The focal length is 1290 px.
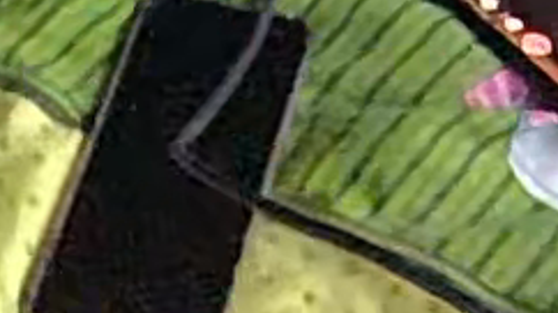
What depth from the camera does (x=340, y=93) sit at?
0.533 meters

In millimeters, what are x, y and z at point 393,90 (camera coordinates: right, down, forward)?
(46, -27, 530)

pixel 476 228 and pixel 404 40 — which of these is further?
pixel 404 40

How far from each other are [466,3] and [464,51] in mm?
27

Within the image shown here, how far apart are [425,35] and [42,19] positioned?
0.162 m

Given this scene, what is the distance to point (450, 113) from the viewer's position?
0.517 m

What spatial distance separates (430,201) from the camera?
0.498m

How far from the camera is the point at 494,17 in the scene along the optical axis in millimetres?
542

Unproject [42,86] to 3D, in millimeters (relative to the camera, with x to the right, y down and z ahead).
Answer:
(-98, -29, 528)

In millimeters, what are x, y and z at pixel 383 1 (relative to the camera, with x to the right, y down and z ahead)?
(45, -67, 558)

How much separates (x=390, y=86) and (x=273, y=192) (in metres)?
0.067

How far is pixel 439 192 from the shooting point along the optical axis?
501mm

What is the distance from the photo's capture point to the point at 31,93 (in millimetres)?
526

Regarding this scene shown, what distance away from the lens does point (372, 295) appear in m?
0.484

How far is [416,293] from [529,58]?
11.5cm

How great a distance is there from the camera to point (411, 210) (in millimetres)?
497

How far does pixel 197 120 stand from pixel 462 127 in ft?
0.346

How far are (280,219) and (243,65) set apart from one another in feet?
0.224

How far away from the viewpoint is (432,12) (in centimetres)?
54.9
